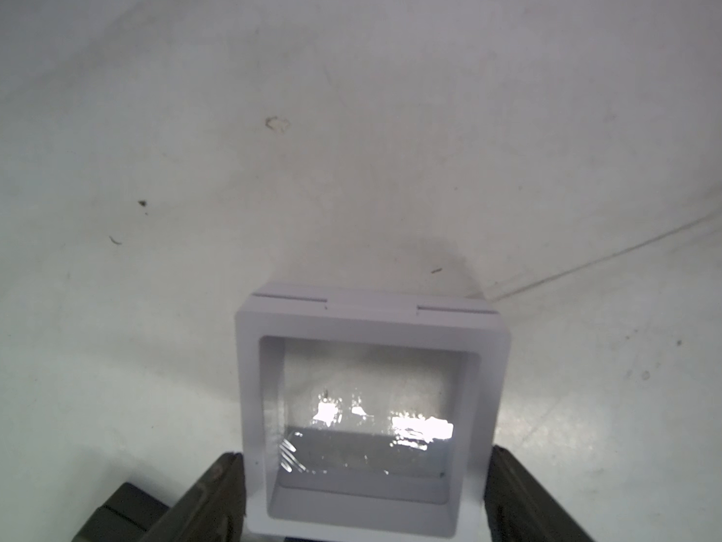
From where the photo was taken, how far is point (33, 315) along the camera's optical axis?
10.3cm

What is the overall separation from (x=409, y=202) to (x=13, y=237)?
0.387ft

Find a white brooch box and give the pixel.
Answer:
(369,320)

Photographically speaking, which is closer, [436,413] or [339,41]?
[339,41]

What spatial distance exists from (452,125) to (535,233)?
3.5 cm

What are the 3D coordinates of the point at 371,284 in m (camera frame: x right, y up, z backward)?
(0.003, -0.004, -0.095)

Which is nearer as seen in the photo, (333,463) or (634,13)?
(634,13)

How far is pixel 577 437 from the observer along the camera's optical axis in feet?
0.344

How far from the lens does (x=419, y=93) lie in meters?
0.082

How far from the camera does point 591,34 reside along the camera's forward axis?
3.03 inches

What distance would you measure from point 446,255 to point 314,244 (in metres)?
0.037

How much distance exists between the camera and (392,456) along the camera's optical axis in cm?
11.0

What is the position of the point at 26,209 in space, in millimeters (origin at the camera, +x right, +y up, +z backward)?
(-98, 17, -94)

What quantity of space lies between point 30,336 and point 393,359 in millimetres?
119

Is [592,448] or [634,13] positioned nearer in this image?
[634,13]

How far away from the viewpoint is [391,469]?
4.36 inches

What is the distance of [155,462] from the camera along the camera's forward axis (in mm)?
116

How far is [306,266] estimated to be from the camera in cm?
9.5
